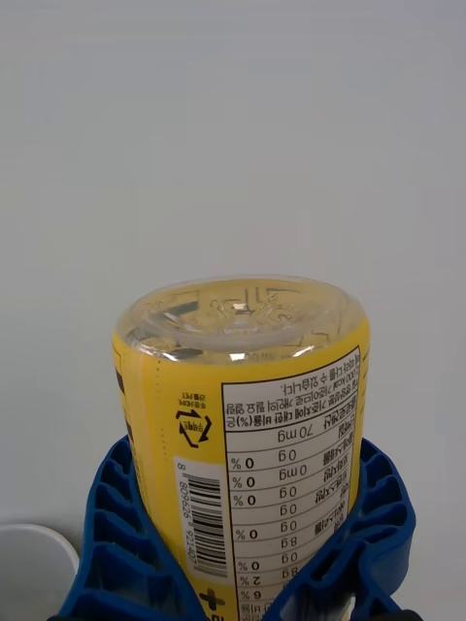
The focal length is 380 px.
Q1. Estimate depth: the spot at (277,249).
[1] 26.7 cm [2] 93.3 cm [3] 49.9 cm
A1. [1]

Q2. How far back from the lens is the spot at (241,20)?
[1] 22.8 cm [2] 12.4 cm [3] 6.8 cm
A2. [1]

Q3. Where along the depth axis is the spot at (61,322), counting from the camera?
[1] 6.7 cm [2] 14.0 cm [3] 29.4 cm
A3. [3]

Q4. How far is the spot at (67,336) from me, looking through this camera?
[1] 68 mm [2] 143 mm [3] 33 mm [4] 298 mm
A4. [4]

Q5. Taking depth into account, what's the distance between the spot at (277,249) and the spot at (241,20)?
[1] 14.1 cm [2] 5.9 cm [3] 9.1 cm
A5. [1]

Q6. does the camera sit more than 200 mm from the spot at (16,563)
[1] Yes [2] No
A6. [1]

